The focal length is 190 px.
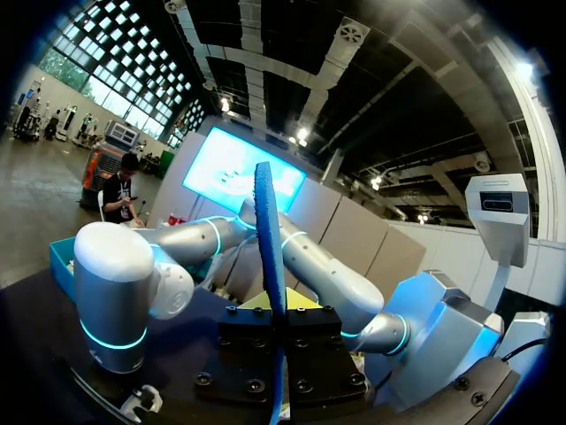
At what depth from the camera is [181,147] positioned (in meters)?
2.211

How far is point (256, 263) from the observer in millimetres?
2158

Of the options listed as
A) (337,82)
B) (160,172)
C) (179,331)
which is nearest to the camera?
(179,331)

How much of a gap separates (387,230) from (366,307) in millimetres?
2214

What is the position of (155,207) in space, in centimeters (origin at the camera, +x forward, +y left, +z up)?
(217.1, 175.2, 12.7)

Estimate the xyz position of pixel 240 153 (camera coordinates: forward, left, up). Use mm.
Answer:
(1652, 378, 589)

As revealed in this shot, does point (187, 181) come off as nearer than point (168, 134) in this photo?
Yes

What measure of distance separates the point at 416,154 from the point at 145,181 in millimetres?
8729

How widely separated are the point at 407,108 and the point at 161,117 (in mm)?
8474

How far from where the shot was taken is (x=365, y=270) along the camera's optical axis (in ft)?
7.149

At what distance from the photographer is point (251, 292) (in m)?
2.185

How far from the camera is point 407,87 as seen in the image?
2790mm

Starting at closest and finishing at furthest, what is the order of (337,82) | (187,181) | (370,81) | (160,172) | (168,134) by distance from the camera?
(187,181), (370,81), (337,82), (160,172), (168,134)

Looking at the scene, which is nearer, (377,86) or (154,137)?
(377,86)

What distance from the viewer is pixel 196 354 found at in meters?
0.500

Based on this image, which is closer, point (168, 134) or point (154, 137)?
point (154, 137)

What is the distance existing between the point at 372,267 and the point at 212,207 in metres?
2.161

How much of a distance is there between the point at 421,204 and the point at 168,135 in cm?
1028.1

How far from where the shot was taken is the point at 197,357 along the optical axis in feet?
1.604

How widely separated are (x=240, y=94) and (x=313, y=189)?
6.193m

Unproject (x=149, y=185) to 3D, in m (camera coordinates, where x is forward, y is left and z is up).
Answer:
(4.856, 4.208, 1.000)

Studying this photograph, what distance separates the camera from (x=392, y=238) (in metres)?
2.146

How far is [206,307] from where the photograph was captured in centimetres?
83.4
